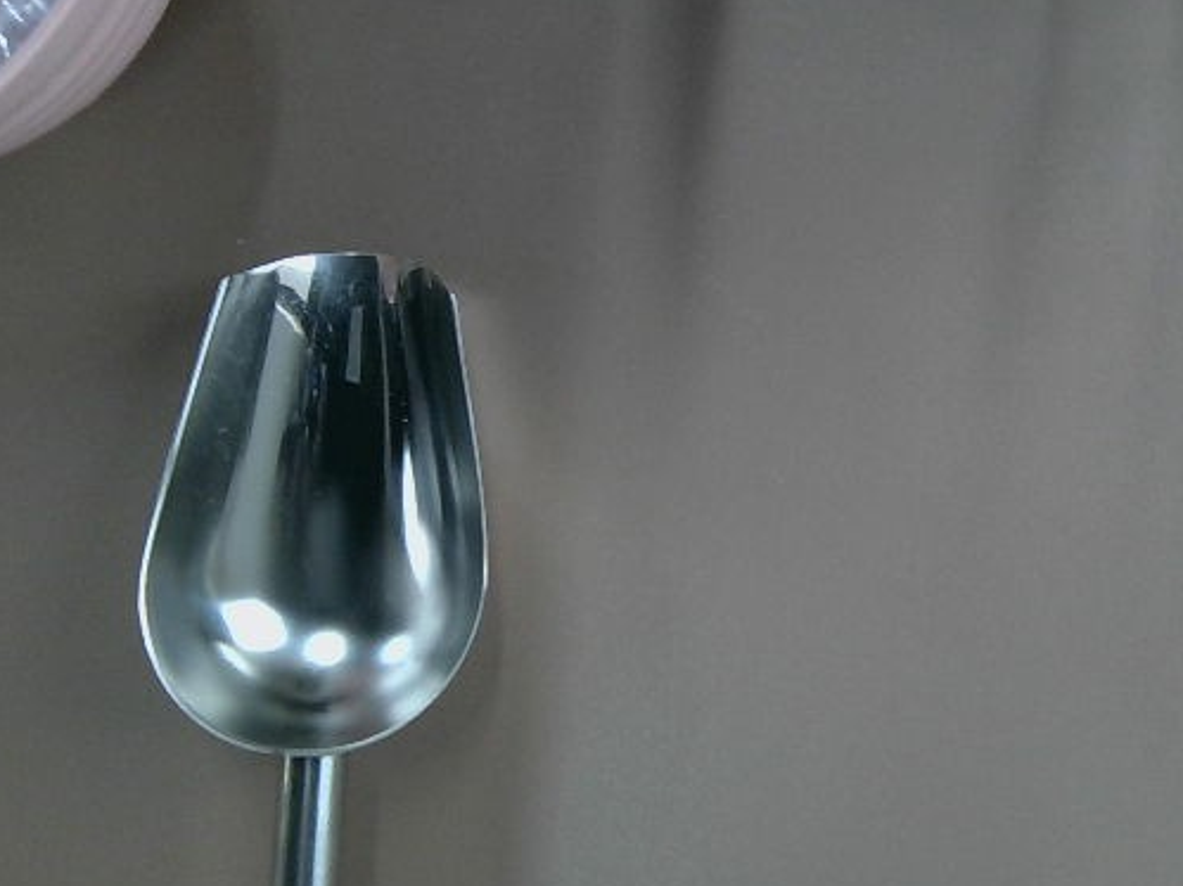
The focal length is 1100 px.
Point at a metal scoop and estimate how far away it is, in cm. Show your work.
Pixel: (314, 557)
Opposite edges: (140, 588), (455, 667)
Size in the image = √((455 - 140)² + (667 - 588)²) = 325 px
Real size ≈ 8.9 cm
Depth = focal length · real size / size in the image = 1100 · 8.9 / 325 = 30.1 cm
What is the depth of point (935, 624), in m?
0.350
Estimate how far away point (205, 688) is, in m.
0.303
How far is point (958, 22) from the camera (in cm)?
33.6
